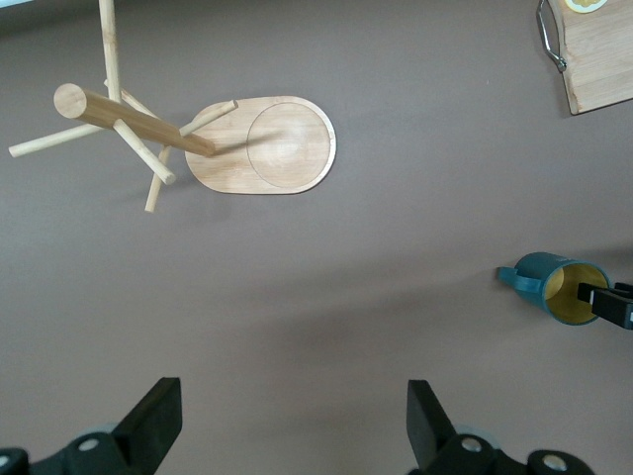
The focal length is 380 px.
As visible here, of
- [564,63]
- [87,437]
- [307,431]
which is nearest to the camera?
[87,437]

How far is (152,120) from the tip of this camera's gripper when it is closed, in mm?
312

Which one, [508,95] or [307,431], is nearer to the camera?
[508,95]

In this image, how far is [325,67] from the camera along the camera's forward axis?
531mm

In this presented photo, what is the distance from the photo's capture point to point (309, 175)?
1.784 feet

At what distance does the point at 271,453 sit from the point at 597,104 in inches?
27.19

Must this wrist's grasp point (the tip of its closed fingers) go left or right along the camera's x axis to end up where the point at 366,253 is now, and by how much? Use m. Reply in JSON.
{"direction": "right", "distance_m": 0.078}

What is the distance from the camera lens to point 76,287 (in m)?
0.592

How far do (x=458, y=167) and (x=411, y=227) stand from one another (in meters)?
0.105

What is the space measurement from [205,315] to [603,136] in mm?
623

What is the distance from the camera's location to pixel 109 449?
0.101m

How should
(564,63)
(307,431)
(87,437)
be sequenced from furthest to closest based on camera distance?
1. (307,431)
2. (564,63)
3. (87,437)

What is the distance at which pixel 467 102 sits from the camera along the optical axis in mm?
525

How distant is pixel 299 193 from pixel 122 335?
1.171 ft

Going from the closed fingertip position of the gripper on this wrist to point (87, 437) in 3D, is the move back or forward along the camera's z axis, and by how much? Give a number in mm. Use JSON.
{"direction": "back", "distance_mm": 60}

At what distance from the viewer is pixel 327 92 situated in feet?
1.753

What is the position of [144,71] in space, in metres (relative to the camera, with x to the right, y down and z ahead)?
(-0.251, -0.244, 0.546)

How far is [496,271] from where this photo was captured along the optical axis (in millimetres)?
552

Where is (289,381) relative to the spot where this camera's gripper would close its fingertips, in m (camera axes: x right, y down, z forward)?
(-0.036, 0.153, 0.425)

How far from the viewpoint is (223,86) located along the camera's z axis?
0.542 meters

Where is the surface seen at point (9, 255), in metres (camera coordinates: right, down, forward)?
(-0.483, 0.022, 0.591)

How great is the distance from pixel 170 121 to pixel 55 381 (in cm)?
45.5

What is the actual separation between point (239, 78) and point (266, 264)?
0.880 ft

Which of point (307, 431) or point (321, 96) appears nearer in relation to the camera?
point (321, 96)

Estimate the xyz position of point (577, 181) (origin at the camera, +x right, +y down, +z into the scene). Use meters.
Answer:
(0.359, -0.084, 0.530)

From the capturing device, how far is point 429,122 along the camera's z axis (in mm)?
531
